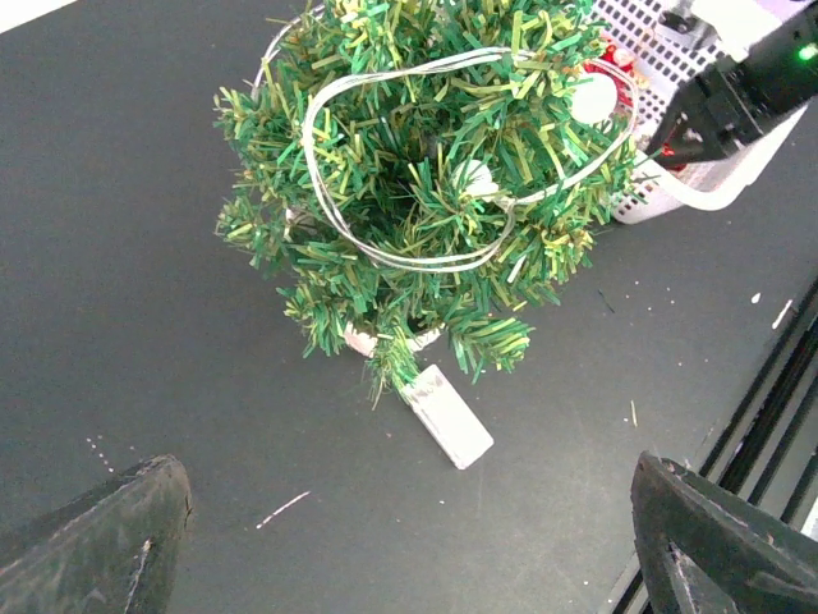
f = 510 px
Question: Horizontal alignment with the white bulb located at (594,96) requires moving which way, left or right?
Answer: Right.

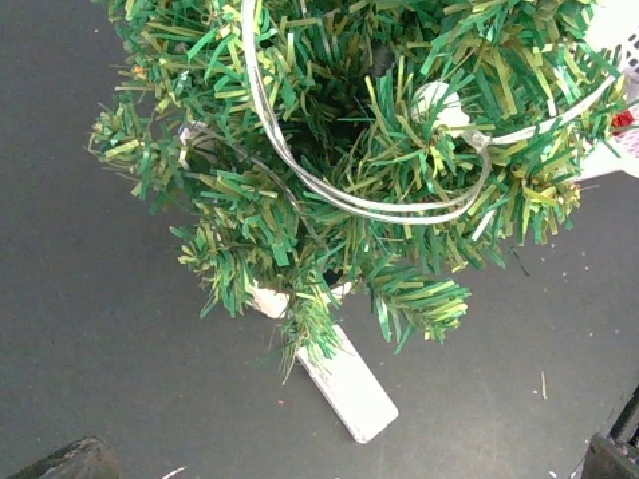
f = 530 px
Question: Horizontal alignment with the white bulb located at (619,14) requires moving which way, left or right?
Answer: Right.

